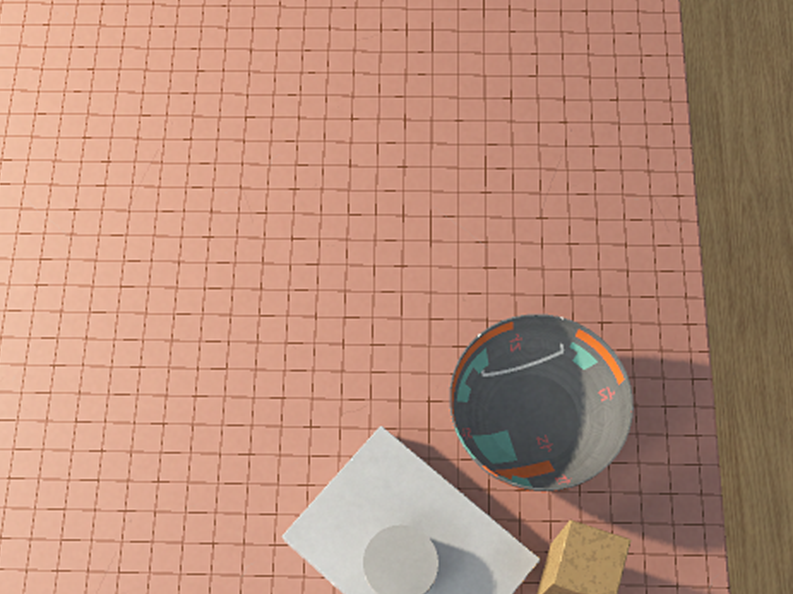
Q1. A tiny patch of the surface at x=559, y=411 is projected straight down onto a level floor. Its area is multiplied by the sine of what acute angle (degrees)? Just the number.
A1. 90

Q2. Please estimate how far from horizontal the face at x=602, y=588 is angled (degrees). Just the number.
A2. 1

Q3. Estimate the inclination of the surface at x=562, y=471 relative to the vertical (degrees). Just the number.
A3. 45

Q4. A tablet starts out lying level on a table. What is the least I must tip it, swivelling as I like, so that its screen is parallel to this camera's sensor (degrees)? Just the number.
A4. 22

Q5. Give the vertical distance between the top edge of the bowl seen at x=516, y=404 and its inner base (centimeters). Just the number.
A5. 4.4

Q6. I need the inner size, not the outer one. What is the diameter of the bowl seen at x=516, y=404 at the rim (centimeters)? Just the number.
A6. 11.7

